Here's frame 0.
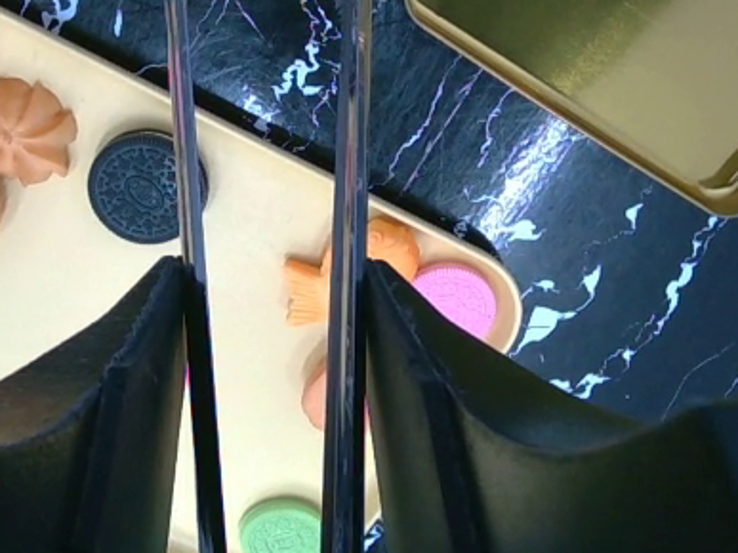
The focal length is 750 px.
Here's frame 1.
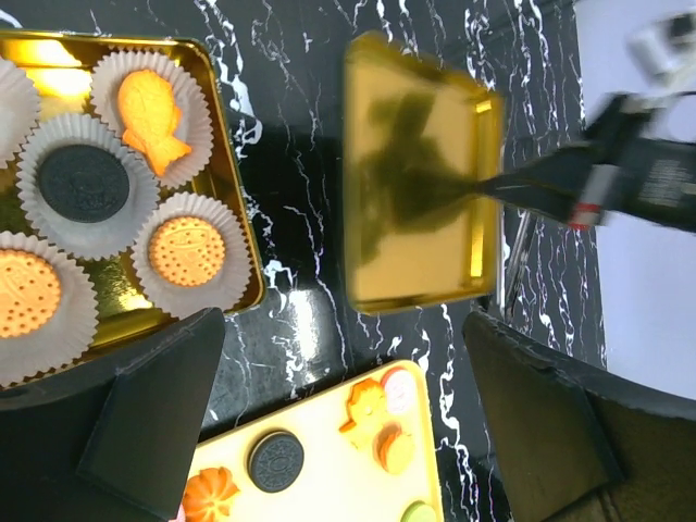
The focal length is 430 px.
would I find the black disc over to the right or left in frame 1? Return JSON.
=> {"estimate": "left"}
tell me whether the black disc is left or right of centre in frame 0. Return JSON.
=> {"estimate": "left"}
